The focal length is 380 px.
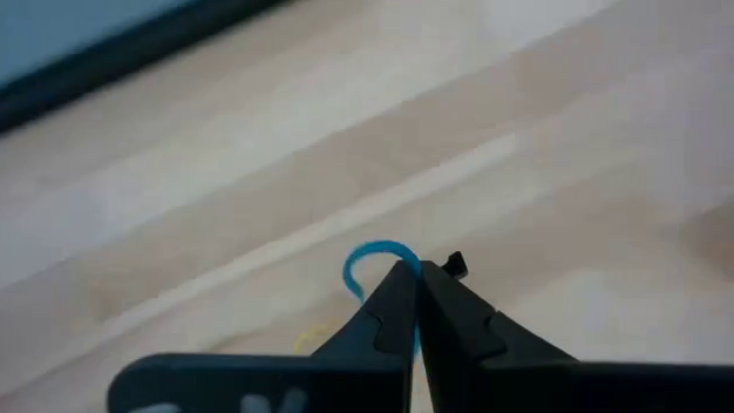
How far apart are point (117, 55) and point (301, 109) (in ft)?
0.407

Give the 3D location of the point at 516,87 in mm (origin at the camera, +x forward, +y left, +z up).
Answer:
(235, -93, 74)

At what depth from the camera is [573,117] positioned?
23.0cm

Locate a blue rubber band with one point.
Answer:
(367, 258)

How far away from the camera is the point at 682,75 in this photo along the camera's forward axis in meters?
0.229

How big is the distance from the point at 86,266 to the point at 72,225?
0.029 metres

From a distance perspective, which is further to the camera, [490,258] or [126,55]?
[126,55]

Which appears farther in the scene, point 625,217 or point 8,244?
point 8,244

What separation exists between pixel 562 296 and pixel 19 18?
39.7 centimetres

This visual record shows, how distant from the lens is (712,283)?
0.210 meters

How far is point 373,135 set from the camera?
237mm

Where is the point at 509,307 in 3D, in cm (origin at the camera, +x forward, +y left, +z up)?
(21.6, -8.2, -5.8)

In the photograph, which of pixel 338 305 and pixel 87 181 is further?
pixel 87 181

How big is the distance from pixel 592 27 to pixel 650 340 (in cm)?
19.0

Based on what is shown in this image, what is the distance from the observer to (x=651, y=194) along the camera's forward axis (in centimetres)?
22.0

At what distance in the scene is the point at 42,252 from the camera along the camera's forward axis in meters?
0.240

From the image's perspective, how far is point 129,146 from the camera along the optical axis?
0.247 metres

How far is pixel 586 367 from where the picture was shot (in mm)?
34
